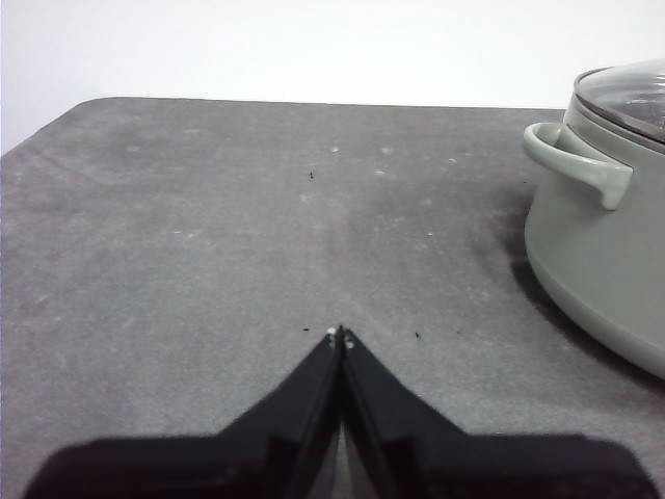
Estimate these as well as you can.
- Say the depth of the spot at column 210, row 397.
- Roughly 0.26 metres
- Distance from the spot at column 193, row 250 to the pot at column 602, row 239?
- Roughly 0.29 metres
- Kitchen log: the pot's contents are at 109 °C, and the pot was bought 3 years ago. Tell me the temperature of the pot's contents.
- The pot's contents are at 109 °C.
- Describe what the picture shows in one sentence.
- A pale grey-green pot with a clear lid sits at the right edge of a dark grey surface, with a black gripper in the foreground and a white background behind.
- Is the spot at column 268, row 411 farther from the camera than the pot at column 602, row 239, or is it the other way around?
- The pot at column 602, row 239
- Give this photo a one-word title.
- Cookware
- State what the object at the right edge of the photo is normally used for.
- Cooking food
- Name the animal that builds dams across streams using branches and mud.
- The beaver builds dams across streams using branches and mud.
